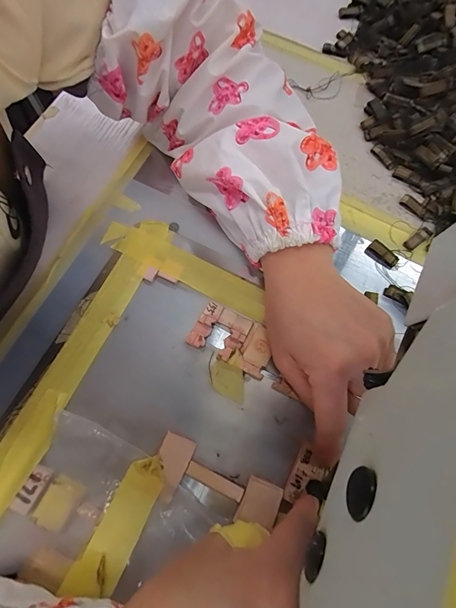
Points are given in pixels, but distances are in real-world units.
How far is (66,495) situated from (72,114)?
0.318 m

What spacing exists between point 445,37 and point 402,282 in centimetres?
26.7

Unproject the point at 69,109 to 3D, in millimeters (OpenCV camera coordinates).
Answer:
(-150, -184, 292)

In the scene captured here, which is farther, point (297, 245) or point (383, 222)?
point (383, 222)

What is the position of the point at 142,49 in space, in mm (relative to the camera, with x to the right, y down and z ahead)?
(-50, -149, 179)

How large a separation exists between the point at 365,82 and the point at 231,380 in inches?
12.64

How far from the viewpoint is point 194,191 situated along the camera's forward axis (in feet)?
0.751

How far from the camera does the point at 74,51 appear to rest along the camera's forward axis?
180 millimetres

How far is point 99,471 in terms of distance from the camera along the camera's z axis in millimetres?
199

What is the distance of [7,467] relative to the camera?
0.634 feet

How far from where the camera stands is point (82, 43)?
0.178 meters

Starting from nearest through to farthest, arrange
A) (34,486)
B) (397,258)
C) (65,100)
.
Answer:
1. (34,486)
2. (397,258)
3. (65,100)

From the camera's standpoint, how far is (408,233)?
26.1cm

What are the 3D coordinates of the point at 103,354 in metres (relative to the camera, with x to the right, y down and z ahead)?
(-0.090, 0.036, 0.222)

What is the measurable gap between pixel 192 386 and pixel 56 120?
0.281 meters

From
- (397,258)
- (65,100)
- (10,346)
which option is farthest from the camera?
(65,100)

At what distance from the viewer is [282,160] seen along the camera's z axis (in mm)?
189

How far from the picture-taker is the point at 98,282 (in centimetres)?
23.5

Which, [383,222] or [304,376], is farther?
[383,222]

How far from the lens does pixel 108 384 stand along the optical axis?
0.709 ft

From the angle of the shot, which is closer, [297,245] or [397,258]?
[297,245]

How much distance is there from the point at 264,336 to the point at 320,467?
93mm

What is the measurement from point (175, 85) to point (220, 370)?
20.8 centimetres
